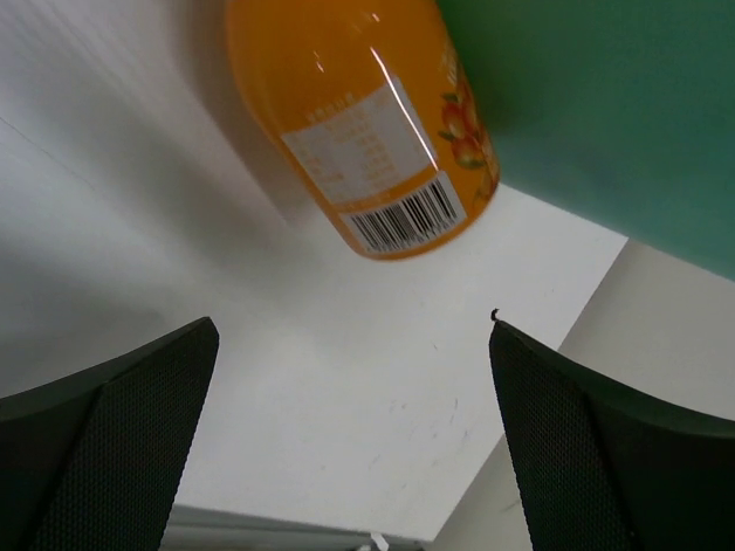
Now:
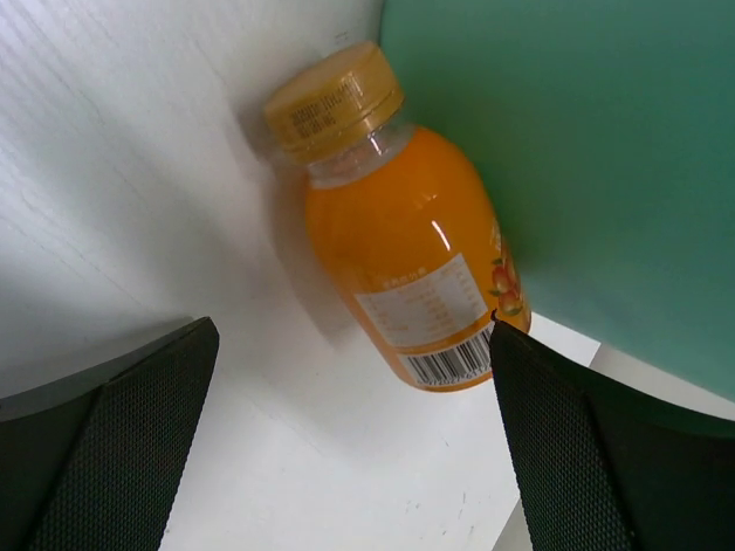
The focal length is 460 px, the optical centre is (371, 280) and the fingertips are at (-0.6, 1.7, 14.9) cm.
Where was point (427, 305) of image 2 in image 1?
[362, 146]
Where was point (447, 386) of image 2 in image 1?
[398, 252]
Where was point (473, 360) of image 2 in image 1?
[423, 219]
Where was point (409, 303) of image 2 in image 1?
[340, 143]
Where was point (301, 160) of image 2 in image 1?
out of view
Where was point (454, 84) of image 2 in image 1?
out of view
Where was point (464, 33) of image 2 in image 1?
out of view
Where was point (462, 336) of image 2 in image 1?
[408, 187]
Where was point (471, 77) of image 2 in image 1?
out of view
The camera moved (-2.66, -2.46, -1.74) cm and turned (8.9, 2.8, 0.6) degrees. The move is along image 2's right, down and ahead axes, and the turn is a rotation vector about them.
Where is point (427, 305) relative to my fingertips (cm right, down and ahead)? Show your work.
Match in image 1: (362, 146)
Lens distortion: small
With the camera's turn undone = (362, 146) rotated by (-8.9, -2.8, -0.6) degrees = (339, 221)
Disparity in x = 339 - 427 = -88 px
Pixels from centre = 339 - 371 = -32 px
Depth = (focal length * move right - pixels from centre * move ahead) / disparity = (460 * (-2.66) - (-32) * (-1.74)) / (-88) = (-1223.6 - 55.68) / (-88) = -1279.28 / (-88) = 14.5 cm
Right of the camera = (x - centre x) * depth / focal length = (427 - 371) * 14.5 / 460 = 1.8 cm
Down from the camera = (y - centre y) * depth / focal length = (305 - 280) * 14.5 / 460 = 0.8 cm
Offset = (right, down, depth) - fingertips = (1.8, 0.8, 14.5) - (-0.6, 1.7, 14.9) = (2.4, -0.9, -0.4) cm
Would the fingertips close on that exact spot? maybe
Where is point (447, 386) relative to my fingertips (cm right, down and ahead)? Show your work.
Match in image 1: (398, 252)
Lens distortion: small
With the camera's turn undone = (398, 252) rotated by (-8.9, -2.8, -0.6) degrees = (376, 323)
Disparity in x = 376 - 447 = -71 px
Pixels from centre = 376 - 371 = 5 px
Depth = (focal length * move right - pixels from centre * move ahead) / disparity = (460 * (-2.66) - 5 * (-1.74)) / (-71) = (-1223.6 - (-8.7)) / (-71) = -1214.9 / (-71) = 17.1 cm
Right of the camera = (x - centre x) * depth / focal length = (447 - 371) * 17.1 / 460 = 2.8 cm
Down from the camera = (y - centre y) * depth / focal length = (386 - 280) * 17.1 / 460 = 3.9 cm
Offset = (right, down, depth) - fingertips = (2.8, 3.9, 17.1) - (-0.6, 1.7, 14.9) = (3.4, 2.2, 2.2) cm
Would the fingertips close on that exact spot? no
